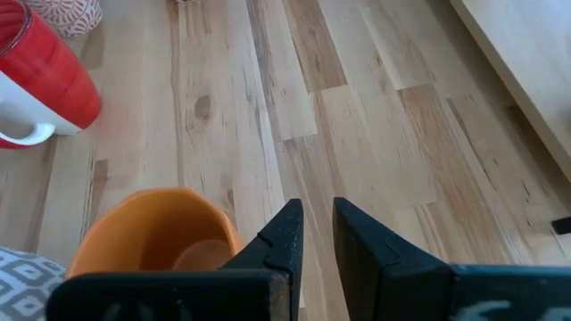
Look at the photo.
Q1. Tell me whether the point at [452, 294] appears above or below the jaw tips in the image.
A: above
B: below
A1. B

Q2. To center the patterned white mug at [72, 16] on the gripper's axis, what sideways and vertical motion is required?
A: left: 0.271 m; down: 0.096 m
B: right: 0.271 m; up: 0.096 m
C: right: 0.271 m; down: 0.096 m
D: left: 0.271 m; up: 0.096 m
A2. D

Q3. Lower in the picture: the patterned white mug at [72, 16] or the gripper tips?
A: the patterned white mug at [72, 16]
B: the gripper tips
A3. B

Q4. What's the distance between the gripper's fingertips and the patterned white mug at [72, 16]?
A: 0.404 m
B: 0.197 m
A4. A

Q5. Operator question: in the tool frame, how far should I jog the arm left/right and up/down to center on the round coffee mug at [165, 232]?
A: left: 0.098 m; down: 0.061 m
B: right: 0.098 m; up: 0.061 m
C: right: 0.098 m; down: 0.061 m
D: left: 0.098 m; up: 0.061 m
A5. A

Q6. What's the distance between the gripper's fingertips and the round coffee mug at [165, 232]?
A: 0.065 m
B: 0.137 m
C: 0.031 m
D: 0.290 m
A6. B

